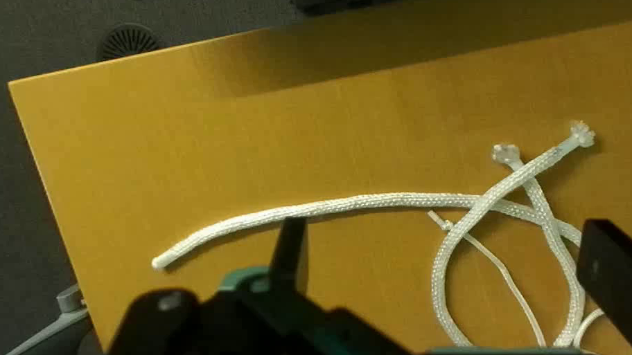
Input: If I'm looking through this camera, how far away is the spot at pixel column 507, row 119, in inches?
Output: 19.1
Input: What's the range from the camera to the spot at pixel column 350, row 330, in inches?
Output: 3.7
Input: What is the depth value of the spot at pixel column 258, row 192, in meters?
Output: 0.545
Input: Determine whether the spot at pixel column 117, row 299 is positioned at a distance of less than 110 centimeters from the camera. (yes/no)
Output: Yes
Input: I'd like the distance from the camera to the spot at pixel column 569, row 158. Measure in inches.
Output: 19.2
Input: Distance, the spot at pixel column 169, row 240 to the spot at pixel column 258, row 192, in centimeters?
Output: 11.6
